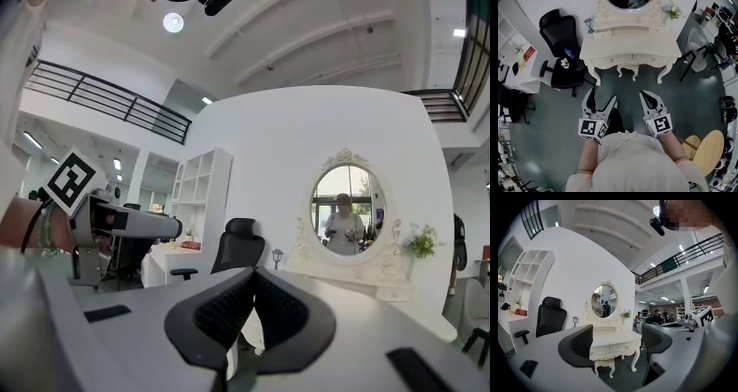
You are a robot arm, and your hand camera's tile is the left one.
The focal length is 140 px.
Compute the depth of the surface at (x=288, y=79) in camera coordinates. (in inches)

~152.8 in

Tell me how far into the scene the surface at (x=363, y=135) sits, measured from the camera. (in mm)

~716 mm

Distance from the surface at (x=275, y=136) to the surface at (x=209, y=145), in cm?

~129.7 cm

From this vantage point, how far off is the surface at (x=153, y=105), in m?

~2.859 m

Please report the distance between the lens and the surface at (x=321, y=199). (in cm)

~85.8 cm

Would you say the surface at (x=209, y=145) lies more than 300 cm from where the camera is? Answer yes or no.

no

